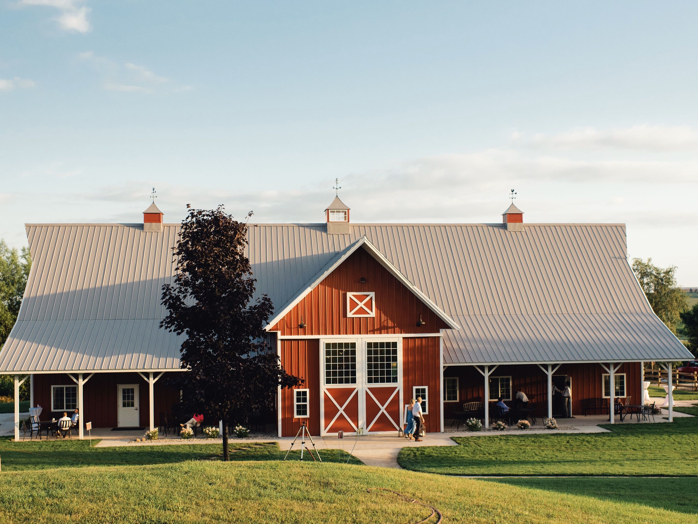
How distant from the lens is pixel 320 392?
23.1 metres

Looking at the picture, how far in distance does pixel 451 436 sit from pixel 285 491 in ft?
39.3

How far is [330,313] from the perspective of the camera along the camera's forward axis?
76.6ft

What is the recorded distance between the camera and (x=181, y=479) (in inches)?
491

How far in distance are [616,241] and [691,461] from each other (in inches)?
573

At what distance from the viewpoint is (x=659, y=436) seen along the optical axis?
22.5 metres

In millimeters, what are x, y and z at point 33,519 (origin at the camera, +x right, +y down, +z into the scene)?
(-5078, 4143, 10537)

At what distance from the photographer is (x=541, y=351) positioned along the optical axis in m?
24.9

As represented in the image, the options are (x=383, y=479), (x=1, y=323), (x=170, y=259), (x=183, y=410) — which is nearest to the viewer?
(x=383, y=479)

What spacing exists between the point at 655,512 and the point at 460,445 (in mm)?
9256

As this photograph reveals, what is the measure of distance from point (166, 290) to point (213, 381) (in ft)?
9.15

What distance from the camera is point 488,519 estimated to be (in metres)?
10.9

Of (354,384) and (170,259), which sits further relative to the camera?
(170,259)

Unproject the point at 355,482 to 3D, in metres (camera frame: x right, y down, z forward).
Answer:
(0.13, 4.25, 12.60)

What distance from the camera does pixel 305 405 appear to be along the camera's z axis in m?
23.3

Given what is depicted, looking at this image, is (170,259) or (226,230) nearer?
(226,230)

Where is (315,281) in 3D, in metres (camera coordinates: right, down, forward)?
(-1.20, 0.68, 23.11)

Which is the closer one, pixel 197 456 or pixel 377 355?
pixel 197 456

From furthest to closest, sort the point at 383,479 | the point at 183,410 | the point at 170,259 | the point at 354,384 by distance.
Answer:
the point at 170,259 → the point at 354,384 → the point at 183,410 → the point at 383,479

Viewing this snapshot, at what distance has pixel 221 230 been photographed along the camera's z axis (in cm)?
1725

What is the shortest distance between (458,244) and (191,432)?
1484 cm

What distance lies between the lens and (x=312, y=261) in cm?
2886

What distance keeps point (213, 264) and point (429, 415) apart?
10.9 m
